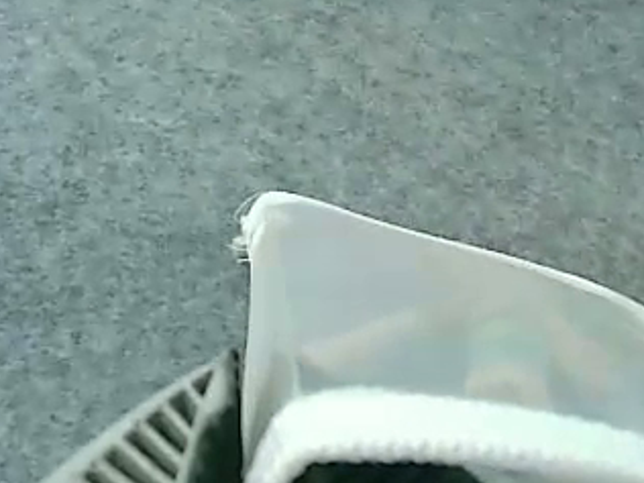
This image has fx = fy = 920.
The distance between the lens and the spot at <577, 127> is 36 cm.
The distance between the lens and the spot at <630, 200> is 34 cm.
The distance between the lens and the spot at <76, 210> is 30 cm.
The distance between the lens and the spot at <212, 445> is 12 cm.
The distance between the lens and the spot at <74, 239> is 30 cm.
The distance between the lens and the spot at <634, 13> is 40 cm.
